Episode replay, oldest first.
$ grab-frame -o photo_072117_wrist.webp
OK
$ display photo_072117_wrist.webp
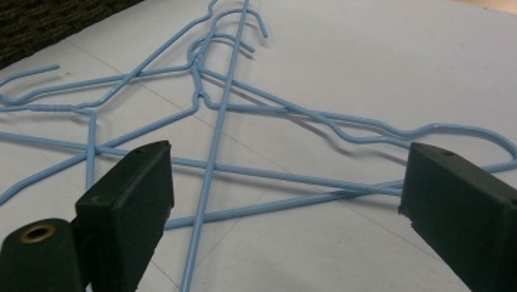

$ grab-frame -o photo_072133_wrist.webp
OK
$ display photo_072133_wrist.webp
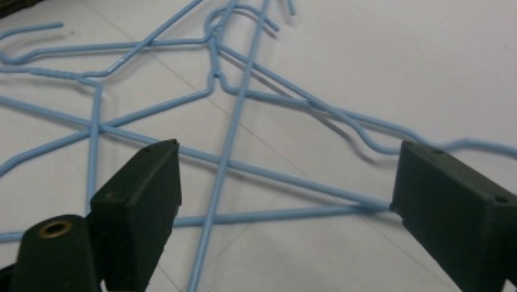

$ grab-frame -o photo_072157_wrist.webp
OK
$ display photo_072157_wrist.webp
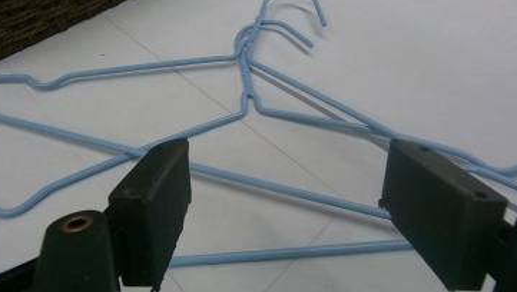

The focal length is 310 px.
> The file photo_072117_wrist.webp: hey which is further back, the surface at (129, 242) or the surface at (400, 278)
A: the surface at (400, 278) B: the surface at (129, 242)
A
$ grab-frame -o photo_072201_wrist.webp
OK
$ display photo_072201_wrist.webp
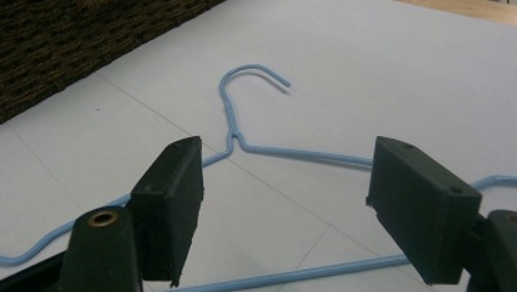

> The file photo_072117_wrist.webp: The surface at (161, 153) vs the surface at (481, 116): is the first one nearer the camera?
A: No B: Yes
B
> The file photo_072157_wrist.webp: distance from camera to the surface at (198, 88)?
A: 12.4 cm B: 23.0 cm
B
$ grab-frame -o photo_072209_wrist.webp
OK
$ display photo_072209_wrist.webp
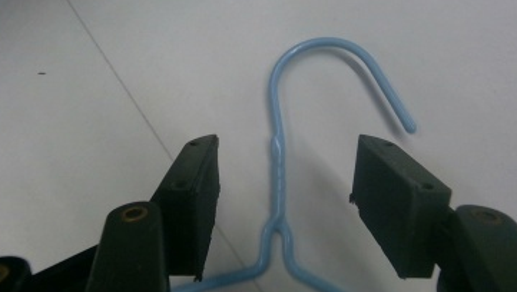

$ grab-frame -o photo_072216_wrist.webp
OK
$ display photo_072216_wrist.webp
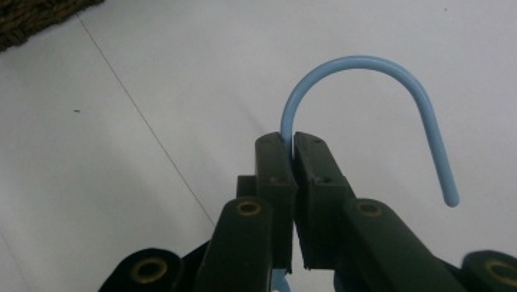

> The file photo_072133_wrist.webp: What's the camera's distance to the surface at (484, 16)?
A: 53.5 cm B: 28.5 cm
B
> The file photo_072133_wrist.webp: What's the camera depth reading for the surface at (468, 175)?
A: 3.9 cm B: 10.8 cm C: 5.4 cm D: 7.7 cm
D
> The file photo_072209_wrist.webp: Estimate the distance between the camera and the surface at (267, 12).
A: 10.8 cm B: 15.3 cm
B
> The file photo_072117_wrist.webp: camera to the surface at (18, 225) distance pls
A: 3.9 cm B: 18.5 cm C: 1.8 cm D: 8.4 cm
B
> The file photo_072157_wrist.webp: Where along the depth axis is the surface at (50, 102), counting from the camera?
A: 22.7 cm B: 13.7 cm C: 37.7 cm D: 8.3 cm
A
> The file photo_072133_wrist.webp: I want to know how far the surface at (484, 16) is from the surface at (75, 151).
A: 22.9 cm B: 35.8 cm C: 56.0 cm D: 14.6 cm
B
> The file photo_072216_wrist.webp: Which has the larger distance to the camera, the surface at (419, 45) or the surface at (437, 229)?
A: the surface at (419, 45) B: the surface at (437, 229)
A
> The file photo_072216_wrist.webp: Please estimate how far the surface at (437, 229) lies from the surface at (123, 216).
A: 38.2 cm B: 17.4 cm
B
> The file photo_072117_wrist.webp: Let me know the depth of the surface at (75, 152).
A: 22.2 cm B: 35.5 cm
A
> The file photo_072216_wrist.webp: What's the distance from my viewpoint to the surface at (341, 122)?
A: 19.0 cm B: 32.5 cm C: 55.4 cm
A
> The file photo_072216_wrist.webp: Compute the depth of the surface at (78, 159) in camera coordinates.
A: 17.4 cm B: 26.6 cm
A
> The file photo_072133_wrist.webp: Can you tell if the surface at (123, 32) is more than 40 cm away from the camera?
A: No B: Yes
A
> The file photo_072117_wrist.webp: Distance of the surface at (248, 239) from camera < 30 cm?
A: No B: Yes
B
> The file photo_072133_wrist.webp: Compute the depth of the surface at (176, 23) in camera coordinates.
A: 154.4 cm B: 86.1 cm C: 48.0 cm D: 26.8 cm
D
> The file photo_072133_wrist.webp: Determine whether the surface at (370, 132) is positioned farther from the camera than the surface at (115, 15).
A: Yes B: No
B
